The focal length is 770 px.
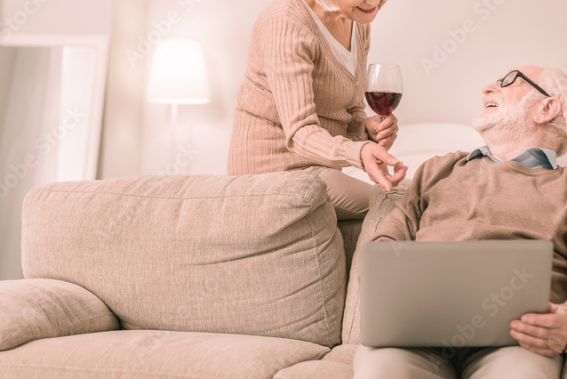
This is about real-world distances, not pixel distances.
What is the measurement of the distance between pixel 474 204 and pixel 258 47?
70 centimetres

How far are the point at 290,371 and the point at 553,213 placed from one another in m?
0.65

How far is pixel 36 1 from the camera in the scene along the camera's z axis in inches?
175

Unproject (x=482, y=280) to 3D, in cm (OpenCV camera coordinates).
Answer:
(33, 15, 130)

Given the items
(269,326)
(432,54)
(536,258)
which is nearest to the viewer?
(536,258)

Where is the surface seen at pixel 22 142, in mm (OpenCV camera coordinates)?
(-1528, -274, 4419)

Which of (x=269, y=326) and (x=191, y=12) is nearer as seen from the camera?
(x=269, y=326)

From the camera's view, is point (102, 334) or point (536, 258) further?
point (102, 334)

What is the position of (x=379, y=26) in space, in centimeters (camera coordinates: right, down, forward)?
(53, -92, 438)

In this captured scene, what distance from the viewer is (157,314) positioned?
1.92 metres

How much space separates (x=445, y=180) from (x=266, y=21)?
2.00 ft

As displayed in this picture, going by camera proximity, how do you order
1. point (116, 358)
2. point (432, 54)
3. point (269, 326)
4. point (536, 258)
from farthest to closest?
point (432, 54)
point (269, 326)
point (116, 358)
point (536, 258)

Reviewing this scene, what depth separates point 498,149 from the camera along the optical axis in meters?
1.85

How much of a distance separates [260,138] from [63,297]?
658 mm

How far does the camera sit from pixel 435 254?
129cm

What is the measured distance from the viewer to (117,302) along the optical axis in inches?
76.9

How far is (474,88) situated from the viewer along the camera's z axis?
4.29 m

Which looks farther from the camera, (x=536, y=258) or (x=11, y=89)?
(x=11, y=89)

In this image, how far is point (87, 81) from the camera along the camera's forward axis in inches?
171

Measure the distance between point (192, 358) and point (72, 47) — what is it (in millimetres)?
3215

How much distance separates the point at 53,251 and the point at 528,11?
10.3 ft

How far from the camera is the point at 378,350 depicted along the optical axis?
4.65 feet

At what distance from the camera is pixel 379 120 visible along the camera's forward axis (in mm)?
2105
